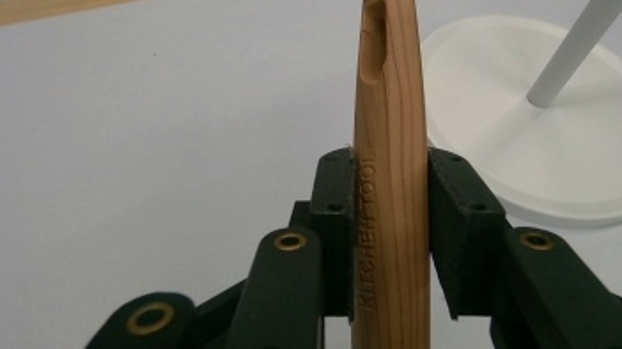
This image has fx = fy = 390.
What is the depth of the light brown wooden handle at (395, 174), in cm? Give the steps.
Real size ~ 1.6 cm
Edges: (357, 174), (426, 174)
Apparent size = 426 - 357 = 69 px
Depth = focal length * real size / apparent size = 390 * 1.6 / 69 = 9.0 cm
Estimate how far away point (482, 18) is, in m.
0.35
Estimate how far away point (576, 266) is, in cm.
6.2
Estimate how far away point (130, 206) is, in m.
0.23
